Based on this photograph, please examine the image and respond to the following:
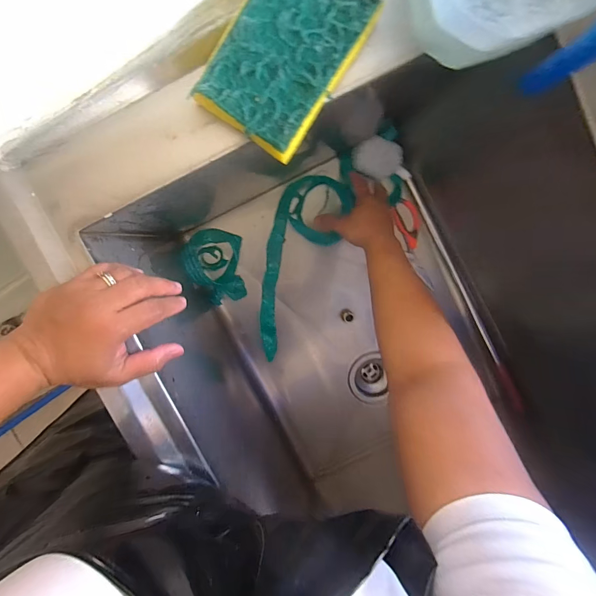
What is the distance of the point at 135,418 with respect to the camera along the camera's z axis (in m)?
0.33

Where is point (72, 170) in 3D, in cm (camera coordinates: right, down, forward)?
(-20.7, -11.7, 29.5)

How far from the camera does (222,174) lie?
63.8cm

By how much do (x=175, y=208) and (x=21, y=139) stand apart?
0.35 metres

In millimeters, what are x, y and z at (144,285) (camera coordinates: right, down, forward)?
(-138, -12, 299)

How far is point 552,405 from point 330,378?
15.60 inches

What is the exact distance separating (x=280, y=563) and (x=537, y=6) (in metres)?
0.43

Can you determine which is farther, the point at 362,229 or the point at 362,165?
the point at 362,165

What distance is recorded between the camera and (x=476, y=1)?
26.9 centimetres

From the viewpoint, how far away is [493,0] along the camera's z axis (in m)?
0.27

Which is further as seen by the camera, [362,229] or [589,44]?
[362,229]

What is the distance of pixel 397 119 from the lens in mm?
625

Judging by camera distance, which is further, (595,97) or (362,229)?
(362,229)

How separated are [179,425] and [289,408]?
0.46 m

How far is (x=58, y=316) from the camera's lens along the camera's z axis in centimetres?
27.1

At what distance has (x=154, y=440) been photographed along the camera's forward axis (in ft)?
1.09

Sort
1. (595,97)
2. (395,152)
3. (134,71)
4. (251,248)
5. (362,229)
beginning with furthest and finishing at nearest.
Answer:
1. (251,248)
2. (395,152)
3. (362,229)
4. (595,97)
5. (134,71)

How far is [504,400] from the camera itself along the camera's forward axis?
77.9cm

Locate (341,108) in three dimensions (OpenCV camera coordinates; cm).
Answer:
(7.7, -34.7, 63.3)

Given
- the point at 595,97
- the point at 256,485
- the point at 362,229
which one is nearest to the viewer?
the point at 595,97

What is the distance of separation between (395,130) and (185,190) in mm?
396

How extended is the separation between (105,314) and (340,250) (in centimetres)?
71.0

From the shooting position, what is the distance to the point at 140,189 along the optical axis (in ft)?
0.99
